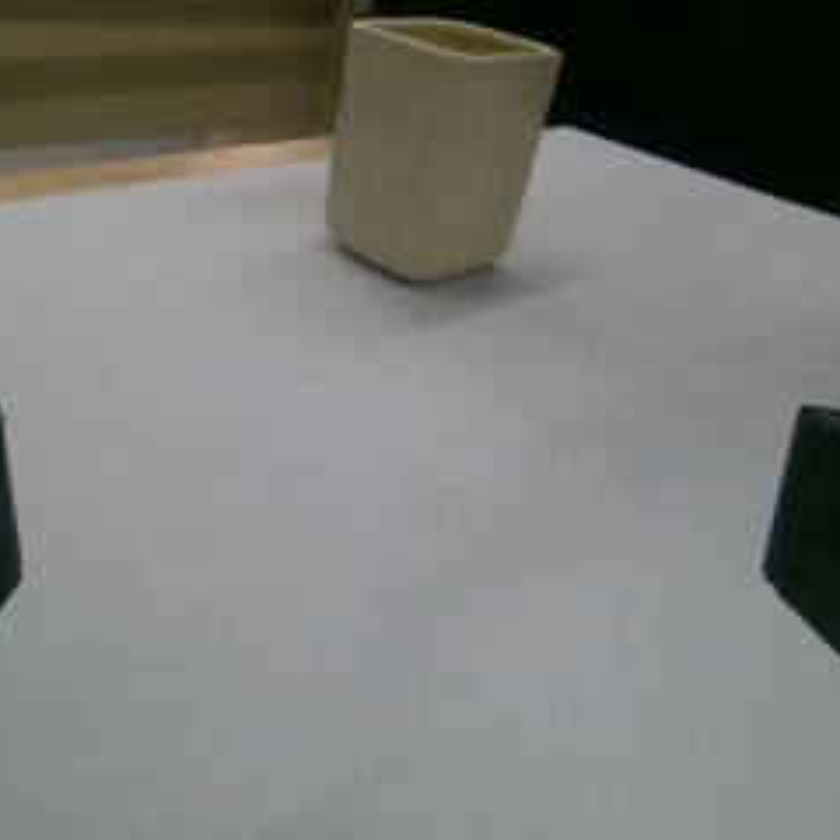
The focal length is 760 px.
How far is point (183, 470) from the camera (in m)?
0.246
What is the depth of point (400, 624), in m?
0.205
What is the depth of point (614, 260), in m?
0.440
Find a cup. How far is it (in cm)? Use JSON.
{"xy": [449, 78], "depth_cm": 31.8}
